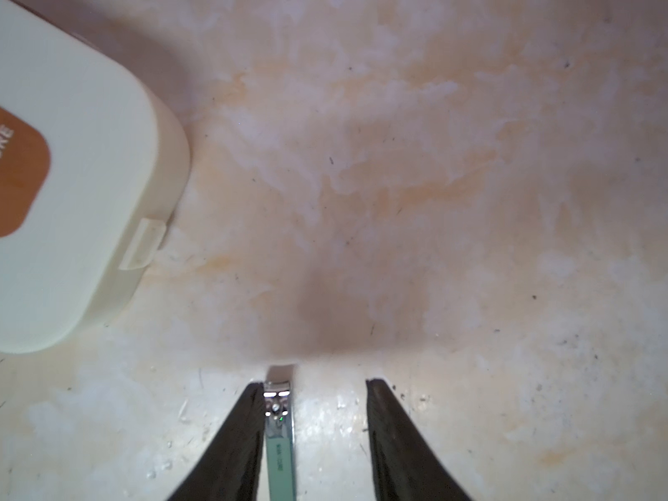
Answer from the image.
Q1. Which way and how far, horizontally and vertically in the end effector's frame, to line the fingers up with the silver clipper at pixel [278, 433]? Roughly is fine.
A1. 16mm left and 44mm down

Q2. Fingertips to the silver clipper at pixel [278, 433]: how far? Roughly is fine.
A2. 51mm

